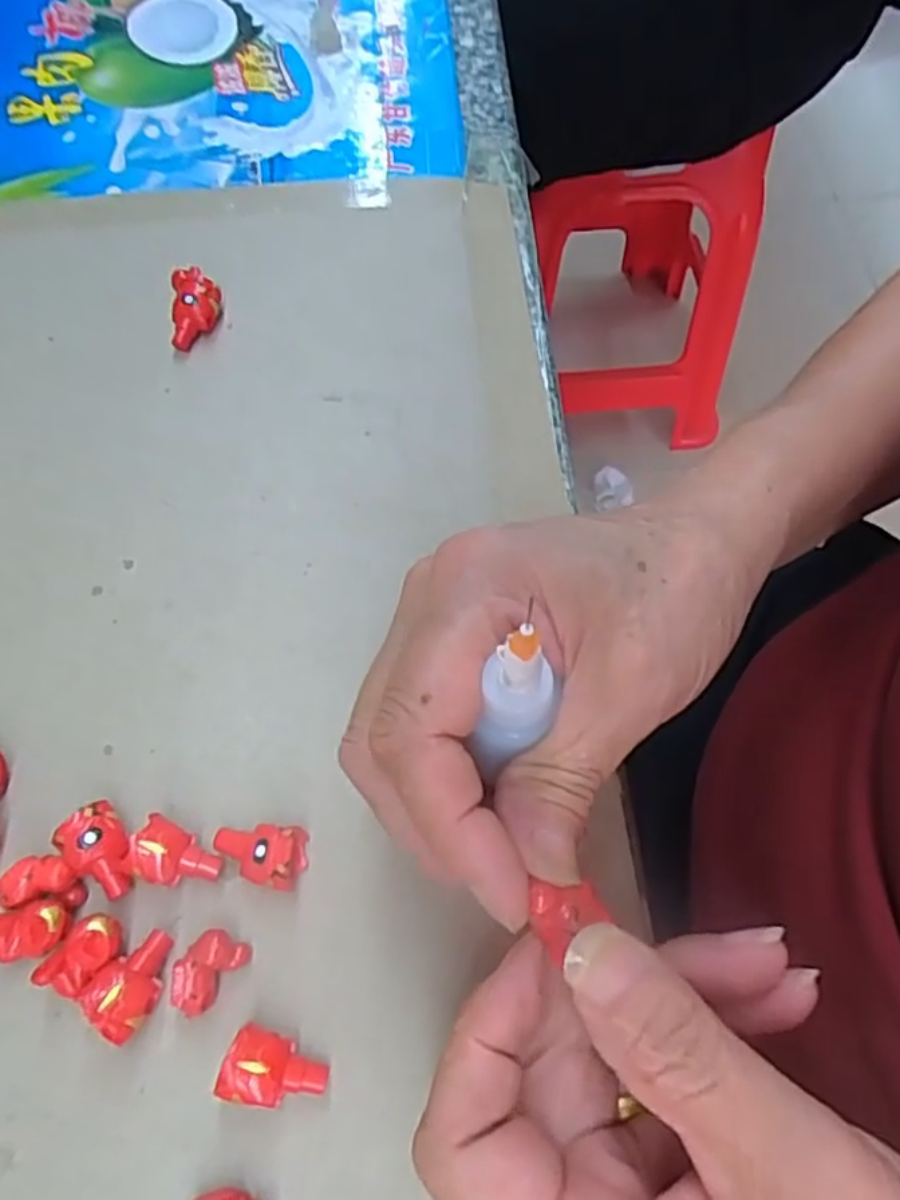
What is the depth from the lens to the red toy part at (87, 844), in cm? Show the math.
Edges: (70, 815), (131, 888)
True size across the view ≈ 2.6 cm
Size in the image = √((131 − 70)² + (888 − 815)²) = 95 px
Focal length ≈ 770 px
Depth = focal length × true size / size in the image = 770 × 2.6 / 95 = 21.1 cm
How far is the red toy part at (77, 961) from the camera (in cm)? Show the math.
Edges: (114, 917), (44, 987)
True size across the view ≈ 2.6 cm
Size in the image = √((114 − 44)² + (987 − 917)²) = 99 px
Depth = focal length × true size / size in the image = 770 × 2.6 / 99 = 20.2 cm
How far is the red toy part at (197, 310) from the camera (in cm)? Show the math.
Edges: (187, 267), (188, 353)
True size across the view ≈ 3.4 cm
Size in the image = √((188 − 187)² + (353 − 267)²) = 86 px
Depth = focal length × true size / size in the image = 770 × 3.4 / 86 = 30.4 cm
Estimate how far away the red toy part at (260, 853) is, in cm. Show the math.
Edges: (212, 847), (307, 847)
True size across the view ≈ 2.6 cm
Size in the image = 307 − 212 = 95 px
Depth = focal length × true size / size in the image = 770 × 2.6 / 95 = 21.1 cm
